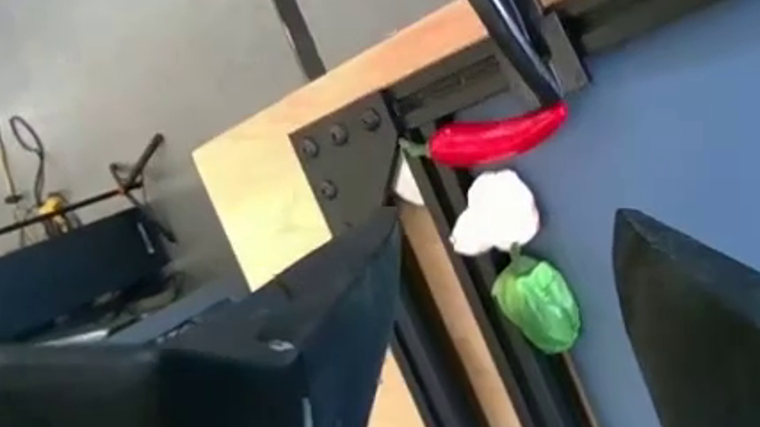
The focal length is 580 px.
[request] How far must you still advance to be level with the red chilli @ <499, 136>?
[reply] 8.8 centimetres
